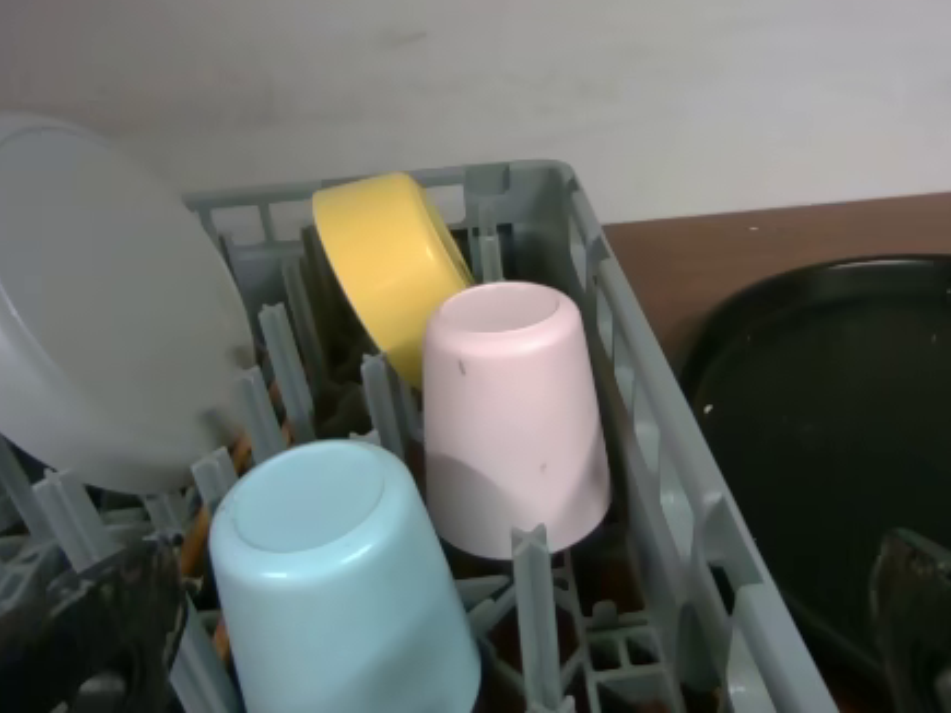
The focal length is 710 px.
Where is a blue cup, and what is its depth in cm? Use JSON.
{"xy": [339, 595], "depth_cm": 17.7}
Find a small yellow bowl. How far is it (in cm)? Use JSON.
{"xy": [388, 243], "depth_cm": 32.2}
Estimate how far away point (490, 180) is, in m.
0.47
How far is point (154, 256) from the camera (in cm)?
33.4
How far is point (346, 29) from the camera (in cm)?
53.8
